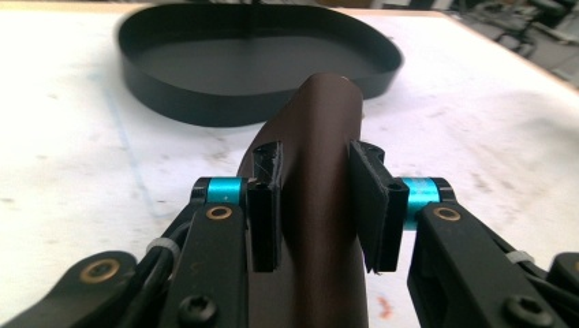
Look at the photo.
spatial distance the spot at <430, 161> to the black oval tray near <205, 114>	0.20 m
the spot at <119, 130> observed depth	0.20 m
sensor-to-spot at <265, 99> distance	0.22 m
